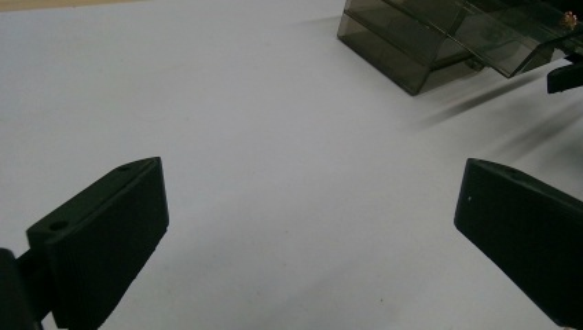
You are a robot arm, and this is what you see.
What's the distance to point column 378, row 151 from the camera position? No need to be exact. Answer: Approx. 26 centimeters.
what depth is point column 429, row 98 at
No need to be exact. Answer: Approx. 32 centimeters.
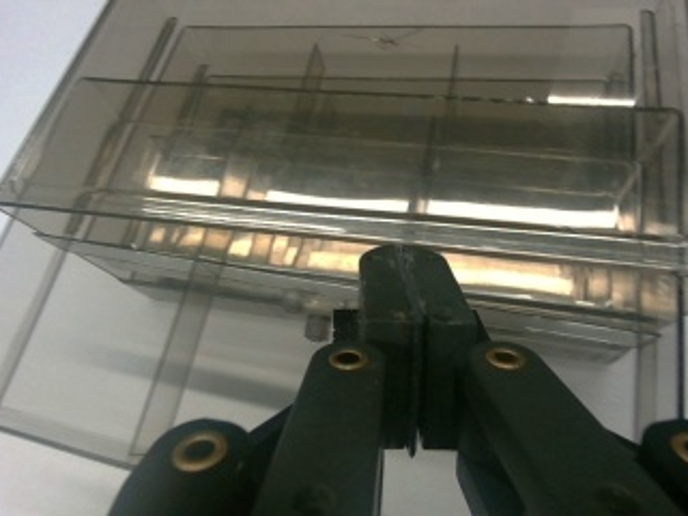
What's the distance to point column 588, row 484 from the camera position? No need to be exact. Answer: Approx. 5 centimeters.
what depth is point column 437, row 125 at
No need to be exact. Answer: Approx. 17 centimeters.
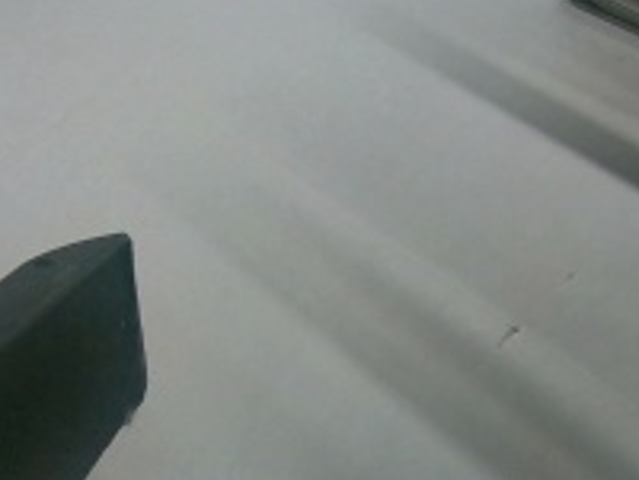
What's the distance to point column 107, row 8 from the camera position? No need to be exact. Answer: Approx. 21 centimeters.
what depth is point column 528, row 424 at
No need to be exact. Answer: Approx. 13 centimeters.
